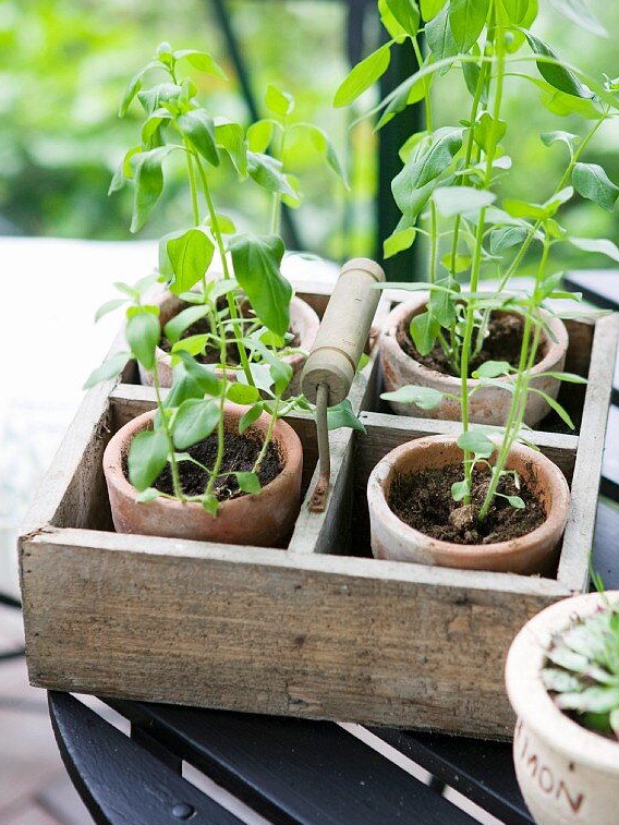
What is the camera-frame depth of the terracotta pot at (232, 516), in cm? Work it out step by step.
Edge pixels: (103, 471), (301, 486)
Actual size parallel to the image plane ≈ 13.6 cm
Size in the image = sqrt((301 - 103)^2 + (486 - 471)^2) = 199 px
Focal length ≈ 1270 px
Distance from the camera = focal length * actual size / size in the image = 1270 * 13.6 / 199 = 86.8 cm
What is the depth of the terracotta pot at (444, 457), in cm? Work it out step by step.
Edge pixels: (366, 492), (568, 515)
Actual size parallel to the image plane ≈ 13.7 cm
Size in the image = sqrt((568 - 366)^2 + (515 - 492)^2) = 203 px
Distance from the camera = focal length * actual size / size in the image = 1270 * 13.7 / 203 = 85.7 cm
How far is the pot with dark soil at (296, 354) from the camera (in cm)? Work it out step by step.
Edge pixels: (159, 318), (320, 324)
Actual size parallel to the image plane ≈ 13.1 cm
Size in the image = sqrt((320 - 159)^2 + (324 - 318)^2) = 161 px
Distance from the camera = focal length * actual size / size in the image = 1270 * 13.1 / 161 = 103.3 cm
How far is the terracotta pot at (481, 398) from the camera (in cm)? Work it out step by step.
Edge pixels: (378, 342), (564, 370)
Actual size parallel to the image plane ≈ 14.6 cm
Size in the image = sqrt((564 - 378)^2 + (370 - 342)^2) = 188 px
Distance from the camera = focal length * actual size / size in the image = 1270 * 14.6 / 188 = 98.6 cm
